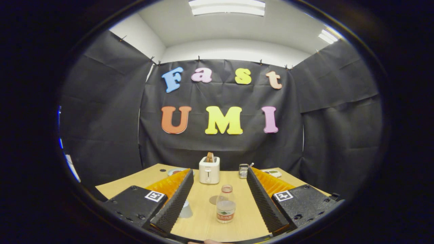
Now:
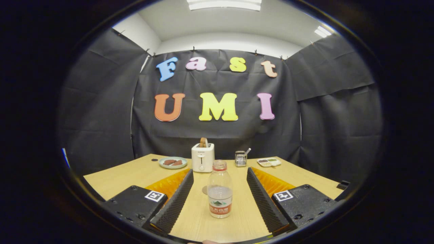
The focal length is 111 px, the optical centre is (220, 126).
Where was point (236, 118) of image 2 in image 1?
[240, 131]
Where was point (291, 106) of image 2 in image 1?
[295, 119]
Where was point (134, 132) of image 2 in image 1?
[141, 143]
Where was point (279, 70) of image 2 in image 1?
[284, 81]
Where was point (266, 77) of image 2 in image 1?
[271, 89]
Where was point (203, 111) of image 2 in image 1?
[209, 125]
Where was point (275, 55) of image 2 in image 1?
[281, 64]
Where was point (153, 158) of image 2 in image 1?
[161, 168]
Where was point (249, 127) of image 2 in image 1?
[253, 140]
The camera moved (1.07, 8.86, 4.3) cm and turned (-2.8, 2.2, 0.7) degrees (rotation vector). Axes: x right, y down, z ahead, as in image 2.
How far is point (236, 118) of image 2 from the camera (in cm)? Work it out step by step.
Same point in image 1: (240, 131)
Lens distortion: small
Without the rotation = (240, 131) rotated by (2.8, -2.2, -0.7) degrees = (236, 125)
Disparity in y = 125 - 118 = 7 px, too small to triangulate
Estimated depth: about 96.9 cm
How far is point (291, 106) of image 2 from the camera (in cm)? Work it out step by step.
Same point in image 1: (295, 119)
Lens distortion: too large to triangulate
Estimated depth: about 102.6 cm
